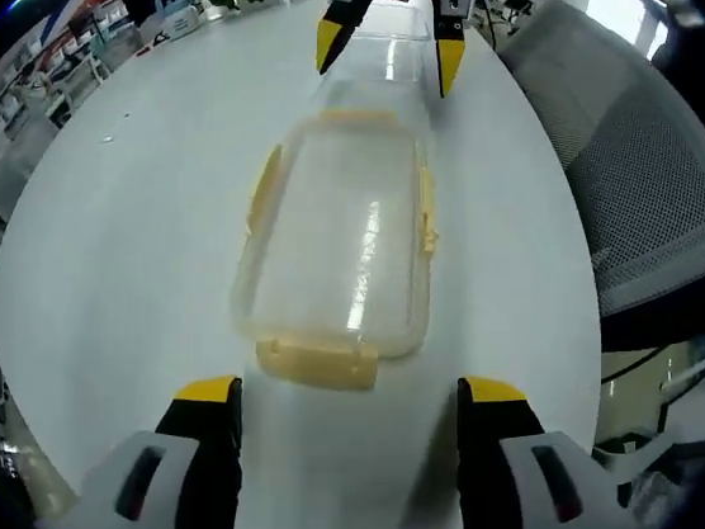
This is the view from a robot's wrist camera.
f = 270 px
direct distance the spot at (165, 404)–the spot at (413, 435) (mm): 156
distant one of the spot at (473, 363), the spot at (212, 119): spot at (212, 119)
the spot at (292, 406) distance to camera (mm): 129
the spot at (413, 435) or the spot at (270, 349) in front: spot at (413, 435)
